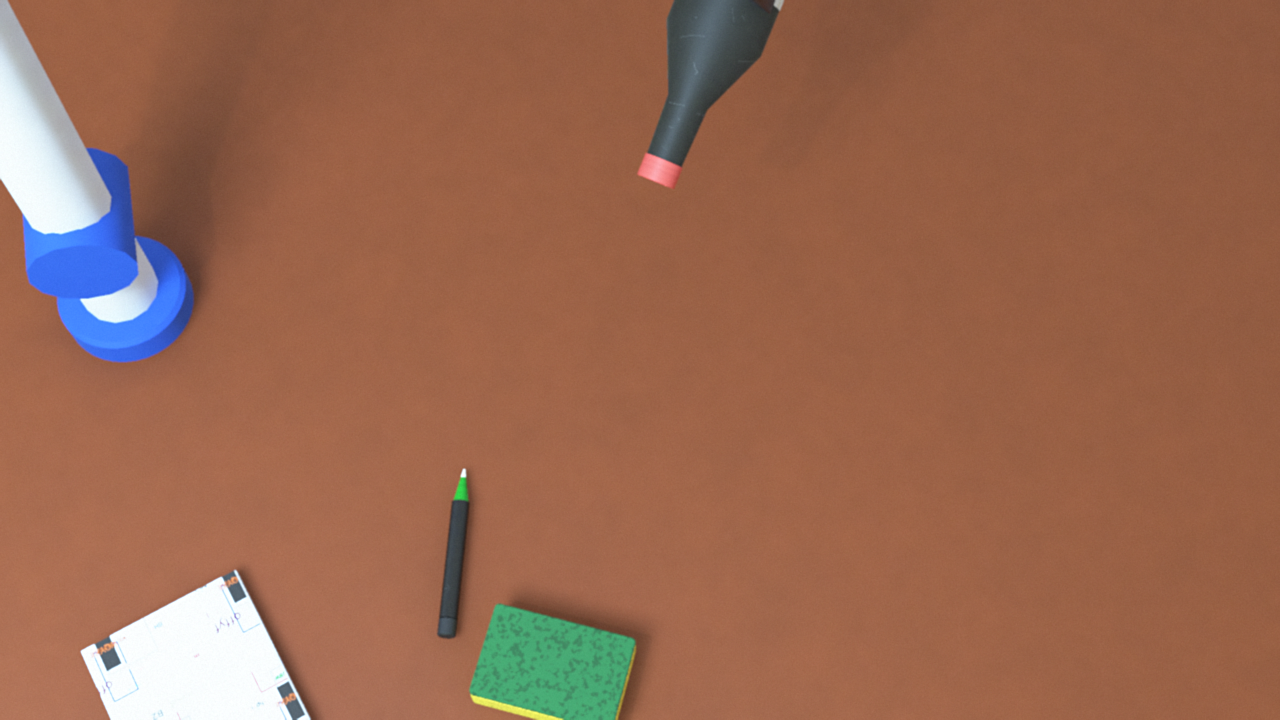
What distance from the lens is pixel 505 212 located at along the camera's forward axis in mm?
1440

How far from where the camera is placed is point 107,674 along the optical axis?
4.083 feet

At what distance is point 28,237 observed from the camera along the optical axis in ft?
4.037

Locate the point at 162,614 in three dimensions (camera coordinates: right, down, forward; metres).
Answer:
(-0.381, 0.203, 1.265)

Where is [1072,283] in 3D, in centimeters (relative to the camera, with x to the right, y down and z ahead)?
(38.5, -6.8, 141.2)

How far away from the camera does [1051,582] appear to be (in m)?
1.295

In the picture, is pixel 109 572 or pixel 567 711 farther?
pixel 109 572

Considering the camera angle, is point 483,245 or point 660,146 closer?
point 660,146

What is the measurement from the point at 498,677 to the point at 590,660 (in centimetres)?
7.2

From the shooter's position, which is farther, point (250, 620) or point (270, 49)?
point (270, 49)

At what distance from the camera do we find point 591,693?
122.2cm

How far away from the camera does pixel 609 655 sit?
4.051ft

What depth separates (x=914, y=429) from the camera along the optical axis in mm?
1352

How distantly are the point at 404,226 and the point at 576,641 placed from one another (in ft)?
1.391

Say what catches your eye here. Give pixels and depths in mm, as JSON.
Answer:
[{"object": "marker", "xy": [454, 562], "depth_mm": 1284}]

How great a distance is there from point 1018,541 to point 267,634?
614 millimetres

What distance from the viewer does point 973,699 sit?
1254 millimetres

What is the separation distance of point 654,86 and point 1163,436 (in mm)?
559
